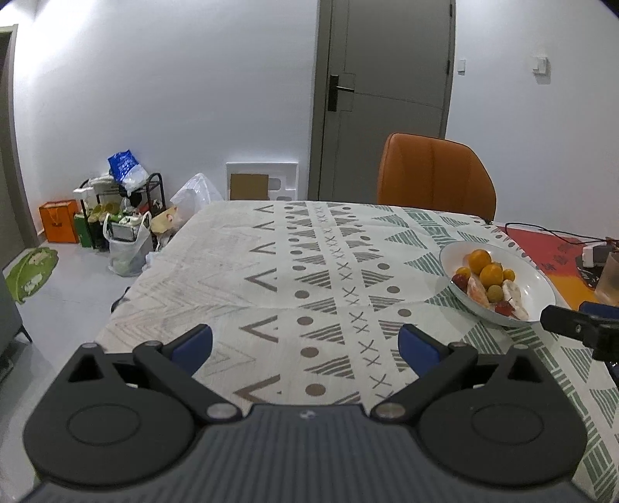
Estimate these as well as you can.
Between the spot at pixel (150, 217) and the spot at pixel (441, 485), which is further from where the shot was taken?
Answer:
spot at pixel (150, 217)
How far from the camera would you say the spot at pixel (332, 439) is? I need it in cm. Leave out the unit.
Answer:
5.0
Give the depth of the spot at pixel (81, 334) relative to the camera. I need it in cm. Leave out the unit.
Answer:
109.8
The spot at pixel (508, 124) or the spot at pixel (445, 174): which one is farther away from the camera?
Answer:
spot at pixel (508, 124)
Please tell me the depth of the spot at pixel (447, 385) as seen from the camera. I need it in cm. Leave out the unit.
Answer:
6.8
